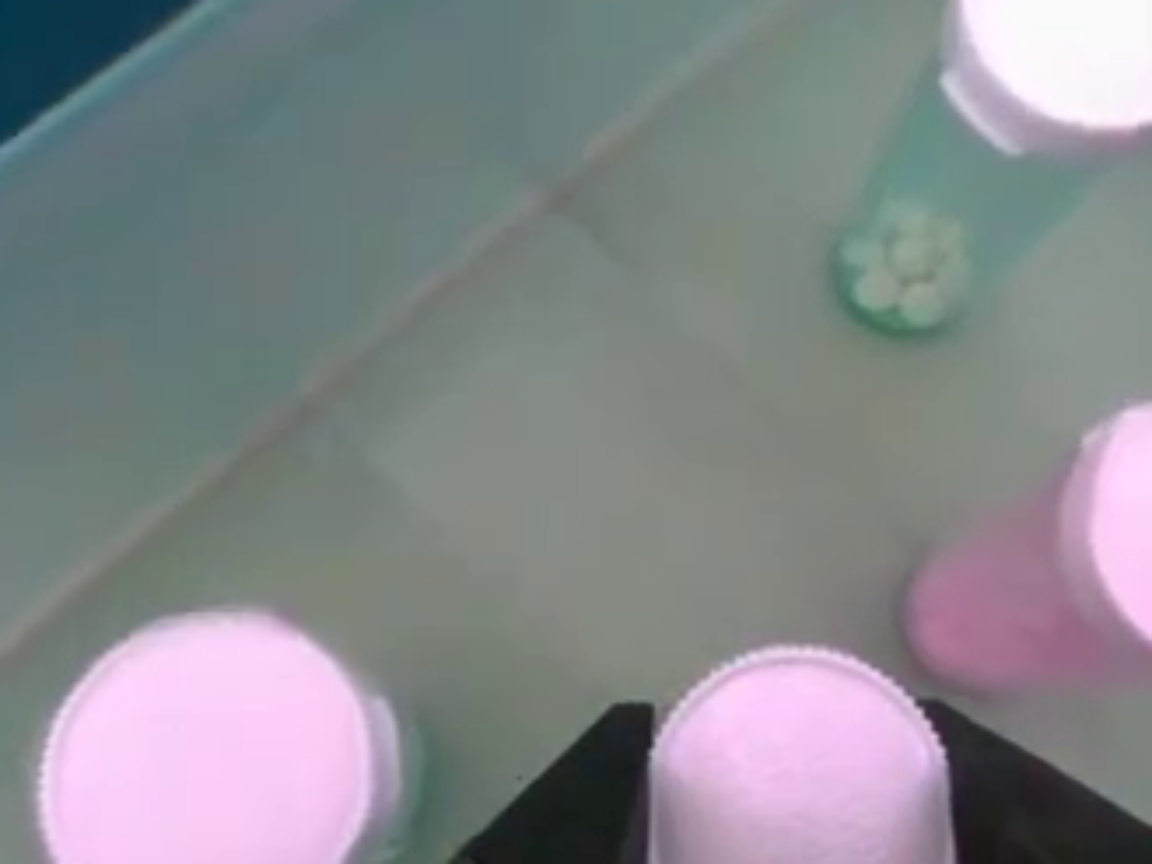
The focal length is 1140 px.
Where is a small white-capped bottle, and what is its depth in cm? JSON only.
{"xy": [793, 827], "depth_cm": 8.1}
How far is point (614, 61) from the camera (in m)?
0.16
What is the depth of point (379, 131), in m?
0.16
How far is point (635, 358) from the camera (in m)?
0.16
